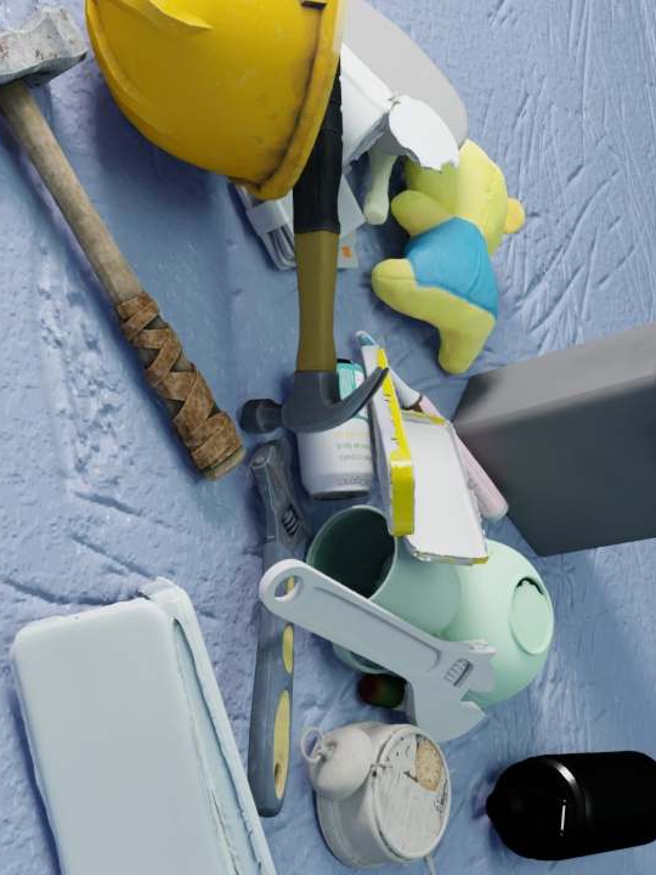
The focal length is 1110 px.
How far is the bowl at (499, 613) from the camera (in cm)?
93.8
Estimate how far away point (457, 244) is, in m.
0.967
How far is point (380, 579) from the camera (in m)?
0.790
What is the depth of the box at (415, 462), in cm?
83.8
